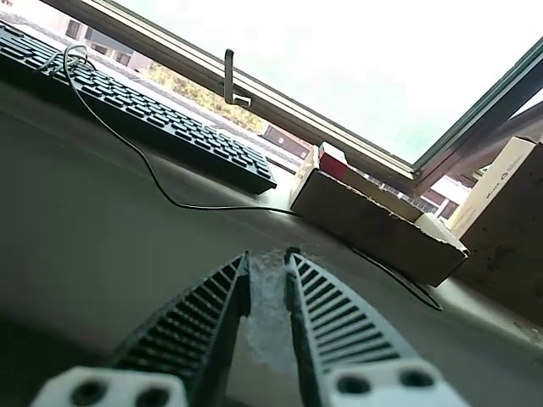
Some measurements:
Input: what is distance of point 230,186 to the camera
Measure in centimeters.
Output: 38.1 cm
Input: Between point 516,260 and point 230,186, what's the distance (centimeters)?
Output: 36.9 cm
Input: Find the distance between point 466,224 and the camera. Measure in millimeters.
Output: 486 mm
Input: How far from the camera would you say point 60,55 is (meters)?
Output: 0.359 m
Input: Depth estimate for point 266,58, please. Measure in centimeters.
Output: 71.2 cm
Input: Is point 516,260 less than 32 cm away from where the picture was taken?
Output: No
